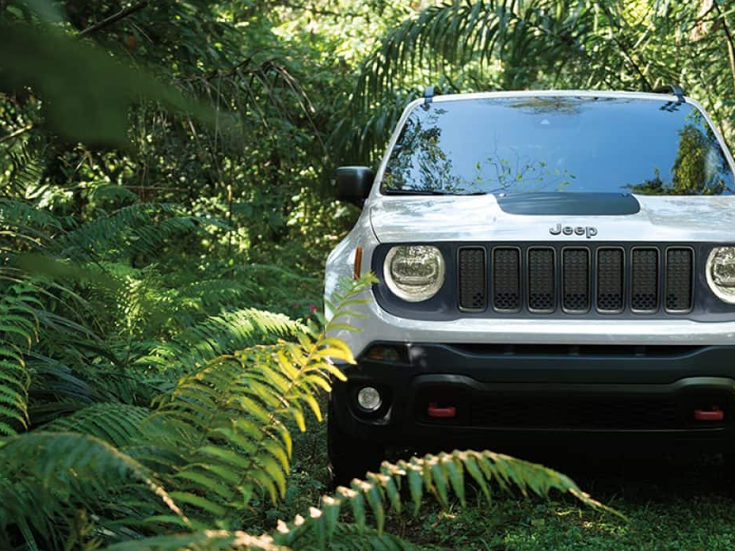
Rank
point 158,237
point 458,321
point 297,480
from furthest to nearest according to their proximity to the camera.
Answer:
1. point 158,237
2. point 297,480
3. point 458,321

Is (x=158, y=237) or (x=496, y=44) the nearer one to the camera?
(x=158, y=237)

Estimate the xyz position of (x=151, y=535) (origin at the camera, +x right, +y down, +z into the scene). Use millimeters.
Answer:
(-643, 776, 2918)

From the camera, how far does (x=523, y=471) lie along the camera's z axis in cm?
194

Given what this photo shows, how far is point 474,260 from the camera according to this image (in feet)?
12.2

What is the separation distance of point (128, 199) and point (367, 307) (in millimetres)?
4046

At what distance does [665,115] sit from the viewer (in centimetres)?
478

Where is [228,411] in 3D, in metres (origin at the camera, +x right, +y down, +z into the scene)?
(-0.36, 0.36, 2.56)

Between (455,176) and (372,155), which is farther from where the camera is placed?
(372,155)

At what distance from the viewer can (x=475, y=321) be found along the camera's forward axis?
3630mm

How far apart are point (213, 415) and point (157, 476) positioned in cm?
21

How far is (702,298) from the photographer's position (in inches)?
144

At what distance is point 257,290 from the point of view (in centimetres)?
757

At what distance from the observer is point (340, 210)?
12.4 m

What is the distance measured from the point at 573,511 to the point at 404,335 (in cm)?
110

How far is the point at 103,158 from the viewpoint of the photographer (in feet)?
24.0

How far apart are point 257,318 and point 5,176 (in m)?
2.33

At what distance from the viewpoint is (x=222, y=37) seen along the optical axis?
25.6ft

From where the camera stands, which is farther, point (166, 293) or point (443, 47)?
point (443, 47)

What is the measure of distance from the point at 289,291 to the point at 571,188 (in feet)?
16.2

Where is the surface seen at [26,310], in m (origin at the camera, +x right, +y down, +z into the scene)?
(-1.13, 0.12, 3.24)

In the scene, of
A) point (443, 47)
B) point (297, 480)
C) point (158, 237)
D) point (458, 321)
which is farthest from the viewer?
point (443, 47)

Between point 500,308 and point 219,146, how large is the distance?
4.79 meters
